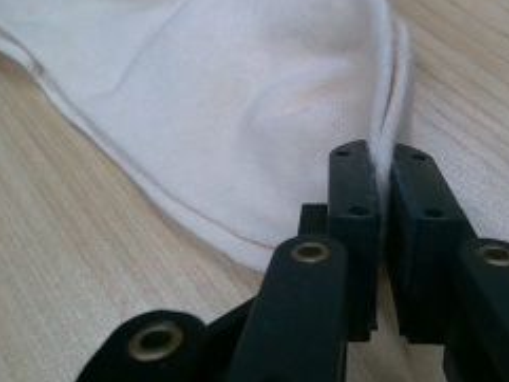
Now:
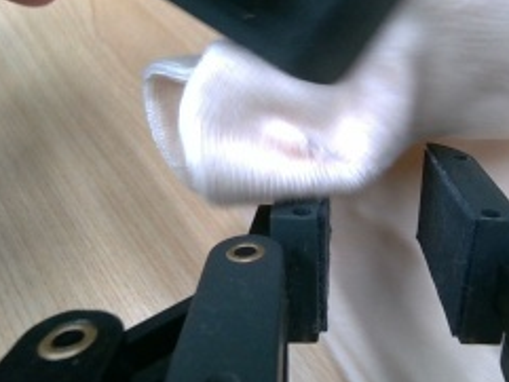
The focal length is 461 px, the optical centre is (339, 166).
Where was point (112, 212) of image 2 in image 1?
[47, 206]
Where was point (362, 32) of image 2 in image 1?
moved
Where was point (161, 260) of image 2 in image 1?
[98, 257]
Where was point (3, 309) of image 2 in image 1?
out of view
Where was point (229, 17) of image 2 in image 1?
moved
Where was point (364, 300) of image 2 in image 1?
hidden
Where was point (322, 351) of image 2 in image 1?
hidden
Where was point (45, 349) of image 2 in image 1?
on the gripper
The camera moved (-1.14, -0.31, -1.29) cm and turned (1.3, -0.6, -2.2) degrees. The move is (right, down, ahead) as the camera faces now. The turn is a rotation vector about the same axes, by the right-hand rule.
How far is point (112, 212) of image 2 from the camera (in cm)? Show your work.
Match in image 1: (47, 206)
Lens distortion: small
Corrected for the turn = (47, 206) rotated by (-1.3, 0.6, 2.2) degrees = (52, 205)
Shift in x = 52 - 112 = -60 px
Pixels from centre = 52 - 339 = -287 px
Depth = (focal length × move right - pixels from centre × move ahead) / shift = (461 × (-1.14) - (-287) × (-1.29)) / (-60) = (-525.54 - 370.23) / (-60) = -895.77 / (-60) = 14.9 cm
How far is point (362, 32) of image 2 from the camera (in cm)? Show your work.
Match in image 1: it moved, so can't triangulate
Depth ≈ 7.0 cm
